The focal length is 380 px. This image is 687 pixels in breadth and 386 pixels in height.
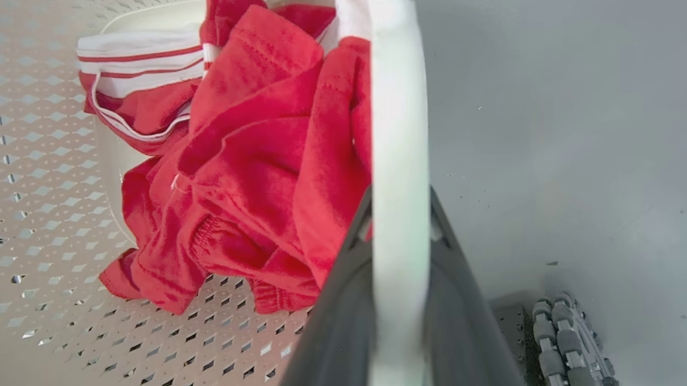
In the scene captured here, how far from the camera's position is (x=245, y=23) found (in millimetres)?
195

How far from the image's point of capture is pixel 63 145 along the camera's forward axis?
0.303 m

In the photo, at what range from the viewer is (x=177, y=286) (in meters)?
0.248

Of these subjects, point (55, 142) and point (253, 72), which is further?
point (55, 142)

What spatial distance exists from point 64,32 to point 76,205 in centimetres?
12.6

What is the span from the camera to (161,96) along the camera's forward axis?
271mm

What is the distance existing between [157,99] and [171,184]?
65 mm

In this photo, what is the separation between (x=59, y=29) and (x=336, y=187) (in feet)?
0.864

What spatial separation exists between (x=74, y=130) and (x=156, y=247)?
131 mm

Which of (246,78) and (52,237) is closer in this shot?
(246,78)

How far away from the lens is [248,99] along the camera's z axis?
18.4 cm

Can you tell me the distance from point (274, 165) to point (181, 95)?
4.55 inches

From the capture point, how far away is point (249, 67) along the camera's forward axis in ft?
0.645

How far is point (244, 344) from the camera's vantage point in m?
0.240

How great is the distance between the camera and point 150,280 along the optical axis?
9.77 inches

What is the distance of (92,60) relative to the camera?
0.290m

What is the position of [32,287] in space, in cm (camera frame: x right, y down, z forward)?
(-19.6, 6.0, 26.5)

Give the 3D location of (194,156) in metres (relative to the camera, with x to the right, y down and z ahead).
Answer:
(-0.072, -0.018, 0.197)

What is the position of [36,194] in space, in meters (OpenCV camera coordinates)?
(-0.217, 0.001, 0.295)

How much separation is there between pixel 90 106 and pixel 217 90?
161 mm
